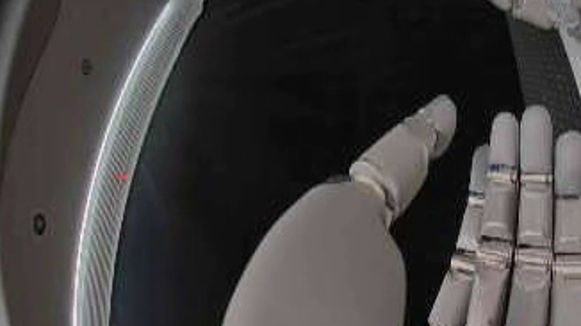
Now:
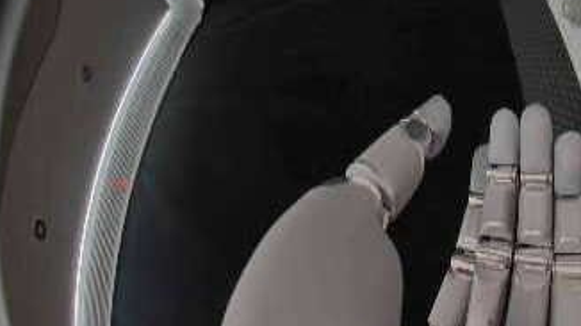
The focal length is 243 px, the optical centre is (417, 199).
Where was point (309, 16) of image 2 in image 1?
[310, 11]
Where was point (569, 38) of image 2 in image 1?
[573, 53]
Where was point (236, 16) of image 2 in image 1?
[236, 9]
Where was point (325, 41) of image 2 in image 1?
[326, 37]
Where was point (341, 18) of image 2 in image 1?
[342, 13]
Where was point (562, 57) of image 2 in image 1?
[565, 70]
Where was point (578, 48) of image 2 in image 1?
out of view
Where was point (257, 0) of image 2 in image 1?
out of view
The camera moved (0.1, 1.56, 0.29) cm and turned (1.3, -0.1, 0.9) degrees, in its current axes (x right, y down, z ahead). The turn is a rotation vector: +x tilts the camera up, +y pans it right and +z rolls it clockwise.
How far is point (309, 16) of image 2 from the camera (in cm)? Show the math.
Same point in image 1: (310, 11)
Lens distortion: too large to triangulate
Depth by eye ≈ 103.4 cm
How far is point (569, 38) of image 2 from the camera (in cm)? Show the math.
Same point in image 1: (573, 53)
Lens distortion: too large to triangulate
Depth by eye ≈ 20.2 cm
